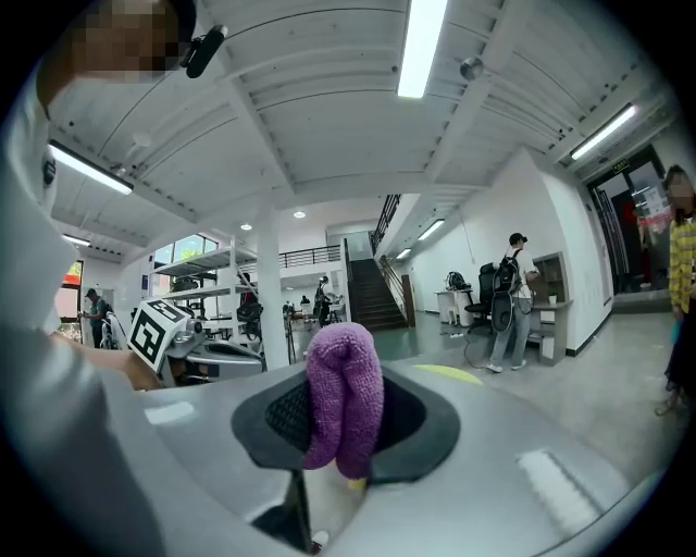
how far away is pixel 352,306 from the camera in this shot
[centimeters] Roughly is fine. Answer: 389 cm.
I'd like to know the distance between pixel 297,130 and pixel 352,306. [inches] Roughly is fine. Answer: 136 in.
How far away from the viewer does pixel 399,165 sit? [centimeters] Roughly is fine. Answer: 197 cm.
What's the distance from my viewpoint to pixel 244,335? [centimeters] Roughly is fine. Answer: 164 cm.
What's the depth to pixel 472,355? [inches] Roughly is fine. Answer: 73 in.
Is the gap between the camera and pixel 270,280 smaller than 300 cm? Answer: Yes.
